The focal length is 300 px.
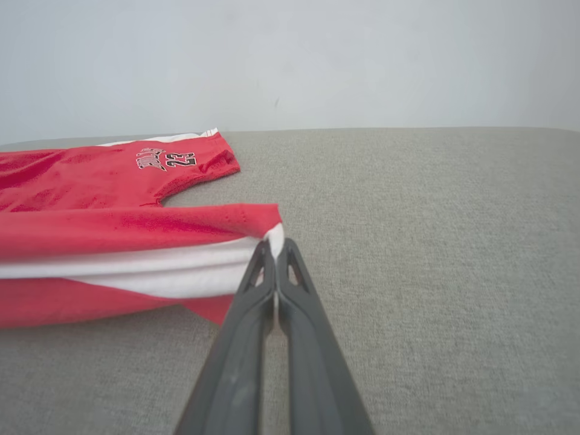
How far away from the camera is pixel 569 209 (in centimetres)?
23.4

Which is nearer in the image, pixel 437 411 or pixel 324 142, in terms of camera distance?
pixel 437 411

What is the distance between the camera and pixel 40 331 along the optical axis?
0.584 ft

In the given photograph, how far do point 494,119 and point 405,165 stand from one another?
0.397 meters

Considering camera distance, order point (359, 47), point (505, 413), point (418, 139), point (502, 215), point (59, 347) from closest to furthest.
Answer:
point (505, 413) < point (59, 347) < point (502, 215) < point (418, 139) < point (359, 47)

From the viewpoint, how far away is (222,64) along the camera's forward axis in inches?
23.37

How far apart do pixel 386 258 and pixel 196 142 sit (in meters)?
0.283

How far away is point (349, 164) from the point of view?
0.315 metres

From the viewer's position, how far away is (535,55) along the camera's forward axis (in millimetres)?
506

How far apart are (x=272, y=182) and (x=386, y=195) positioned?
108 millimetres

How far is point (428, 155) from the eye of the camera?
32.4 centimetres

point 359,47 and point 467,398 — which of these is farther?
point 359,47

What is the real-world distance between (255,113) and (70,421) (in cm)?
58.9

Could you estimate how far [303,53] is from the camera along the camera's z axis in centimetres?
56.3

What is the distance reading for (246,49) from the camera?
57.4 centimetres

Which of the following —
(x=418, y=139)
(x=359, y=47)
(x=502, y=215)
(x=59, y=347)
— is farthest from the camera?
(x=359, y=47)

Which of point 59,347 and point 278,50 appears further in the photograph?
point 278,50

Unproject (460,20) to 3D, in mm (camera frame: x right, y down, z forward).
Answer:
(283, -327, 501)

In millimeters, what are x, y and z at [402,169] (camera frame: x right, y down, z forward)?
(113, -48, 299)

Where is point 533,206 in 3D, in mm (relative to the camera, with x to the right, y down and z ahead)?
(201, -9, 240)

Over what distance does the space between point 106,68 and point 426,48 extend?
630mm

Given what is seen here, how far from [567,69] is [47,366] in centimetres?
79.3

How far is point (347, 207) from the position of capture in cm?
25.0
